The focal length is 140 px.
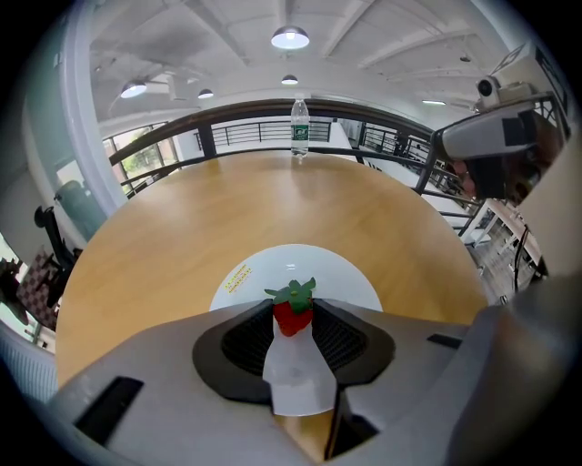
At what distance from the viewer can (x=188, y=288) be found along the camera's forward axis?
125 millimetres

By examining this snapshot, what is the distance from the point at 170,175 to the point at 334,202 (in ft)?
2.170

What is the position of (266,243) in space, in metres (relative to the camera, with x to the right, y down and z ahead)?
(-0.032, 0.013, 0.173)

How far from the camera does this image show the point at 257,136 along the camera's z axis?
16.397ft

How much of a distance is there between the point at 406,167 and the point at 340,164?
398.0 centimetres

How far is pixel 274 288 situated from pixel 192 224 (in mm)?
187

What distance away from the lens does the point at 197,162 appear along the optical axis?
617mm

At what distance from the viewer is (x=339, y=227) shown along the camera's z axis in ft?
0.636

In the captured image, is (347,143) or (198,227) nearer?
(198,227)

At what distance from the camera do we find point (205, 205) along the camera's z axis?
24.9 cm

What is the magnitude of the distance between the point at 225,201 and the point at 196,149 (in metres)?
7.258

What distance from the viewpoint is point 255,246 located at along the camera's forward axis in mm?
170

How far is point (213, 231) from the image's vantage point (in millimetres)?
191

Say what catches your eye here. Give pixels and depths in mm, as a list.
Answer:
- bottle [299,127]: 404 mm
- plate [301,264]: 139 mm
- small red strawberry [294,311]: 94 mm

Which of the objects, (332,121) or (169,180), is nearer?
(169,180)

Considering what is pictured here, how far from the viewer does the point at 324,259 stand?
141mm

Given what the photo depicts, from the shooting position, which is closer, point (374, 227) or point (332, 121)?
point (374, 227)

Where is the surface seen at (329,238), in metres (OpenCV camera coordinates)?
(0.050, 0.007, 0.180)
